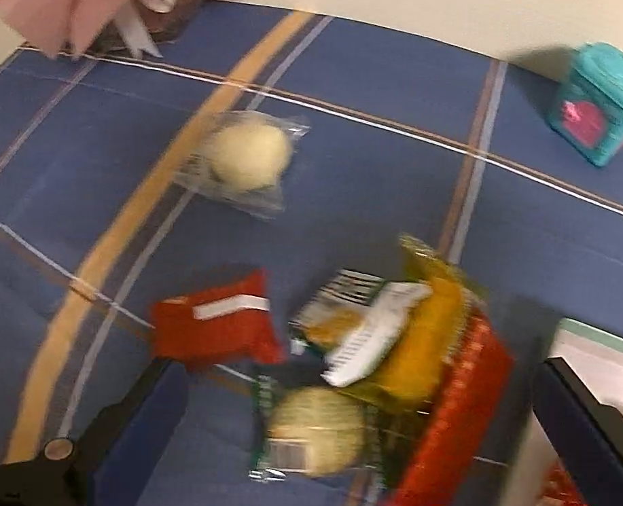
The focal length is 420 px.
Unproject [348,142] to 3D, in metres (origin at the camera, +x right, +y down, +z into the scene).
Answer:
(0.029, -0.089, 0.328)

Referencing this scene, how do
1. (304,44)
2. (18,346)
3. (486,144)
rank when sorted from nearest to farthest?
1. (18,346)
2. (486,144)
3. (304,44)

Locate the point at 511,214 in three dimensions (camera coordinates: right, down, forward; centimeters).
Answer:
(15.1, -2.9, 29.0)

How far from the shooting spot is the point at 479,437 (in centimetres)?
21.0

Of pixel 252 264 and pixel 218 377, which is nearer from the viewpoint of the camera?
pixel 218 377

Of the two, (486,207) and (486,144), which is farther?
(486,144)

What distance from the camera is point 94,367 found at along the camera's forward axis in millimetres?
250

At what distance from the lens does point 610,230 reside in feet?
0.915

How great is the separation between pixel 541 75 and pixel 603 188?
15.7cm

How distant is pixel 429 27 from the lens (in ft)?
1.282

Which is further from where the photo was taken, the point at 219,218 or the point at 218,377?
the point at 219,218

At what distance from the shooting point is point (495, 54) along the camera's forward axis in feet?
1.253

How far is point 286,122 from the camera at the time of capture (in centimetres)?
33.9

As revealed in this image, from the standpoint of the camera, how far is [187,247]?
0.949ft

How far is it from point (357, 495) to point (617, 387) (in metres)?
0.190

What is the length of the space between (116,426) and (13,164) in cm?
39.7

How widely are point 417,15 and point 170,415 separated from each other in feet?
1.435

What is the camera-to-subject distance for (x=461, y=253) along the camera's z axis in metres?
0.277

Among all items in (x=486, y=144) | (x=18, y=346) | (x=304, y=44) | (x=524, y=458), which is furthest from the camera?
(x=304, y=44)

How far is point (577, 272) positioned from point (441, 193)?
0.395 feet

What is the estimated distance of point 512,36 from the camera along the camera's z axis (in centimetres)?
35.6

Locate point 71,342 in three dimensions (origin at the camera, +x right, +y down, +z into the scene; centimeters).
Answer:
(-17.2, 6.4, 25.8)

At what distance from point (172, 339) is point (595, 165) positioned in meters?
0.373
